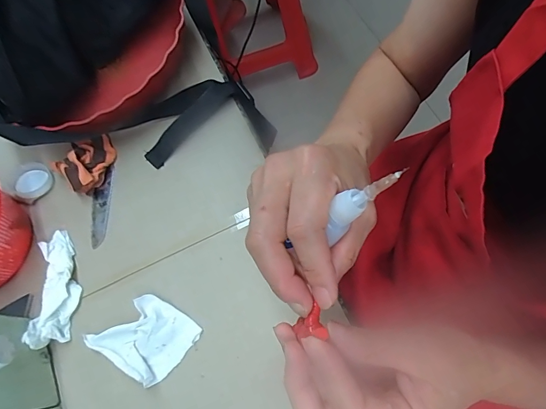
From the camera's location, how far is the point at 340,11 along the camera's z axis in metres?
1.24

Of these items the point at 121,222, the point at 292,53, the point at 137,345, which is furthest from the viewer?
the point at 292,53

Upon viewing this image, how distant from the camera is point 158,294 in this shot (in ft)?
1.18

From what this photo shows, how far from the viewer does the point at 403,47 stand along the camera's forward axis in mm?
347

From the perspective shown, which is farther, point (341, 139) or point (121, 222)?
point (121, 222)

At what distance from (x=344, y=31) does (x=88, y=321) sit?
1247mm

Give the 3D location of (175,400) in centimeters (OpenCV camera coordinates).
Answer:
(-8.6, 17.5, 32.0)

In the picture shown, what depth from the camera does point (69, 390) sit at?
340mm

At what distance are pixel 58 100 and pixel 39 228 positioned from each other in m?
0.14

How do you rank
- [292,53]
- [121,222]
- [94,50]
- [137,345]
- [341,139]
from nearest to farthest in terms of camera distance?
[341,139]
[137,345]
[121,222]
[94,50]
[292,53]

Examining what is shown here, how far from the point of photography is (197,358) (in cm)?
33.2

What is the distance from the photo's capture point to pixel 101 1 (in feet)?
1.43

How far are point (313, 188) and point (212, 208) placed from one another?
21.6 cm

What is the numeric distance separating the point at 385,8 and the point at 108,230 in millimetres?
1291

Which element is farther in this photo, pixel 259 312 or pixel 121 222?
pixel 121 222

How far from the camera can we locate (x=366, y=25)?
1.31 metres

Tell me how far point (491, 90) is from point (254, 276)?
0.816 feet

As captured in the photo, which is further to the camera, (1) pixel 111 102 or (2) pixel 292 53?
(2) pixel 292 53

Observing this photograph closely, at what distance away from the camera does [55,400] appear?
331 mm

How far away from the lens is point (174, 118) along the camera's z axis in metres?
0.44

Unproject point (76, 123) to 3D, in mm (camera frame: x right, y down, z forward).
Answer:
(-197, -80, 396)

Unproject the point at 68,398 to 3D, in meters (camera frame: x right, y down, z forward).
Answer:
(-0.184, 0.177, 0.337)

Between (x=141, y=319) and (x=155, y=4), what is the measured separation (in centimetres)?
35.9
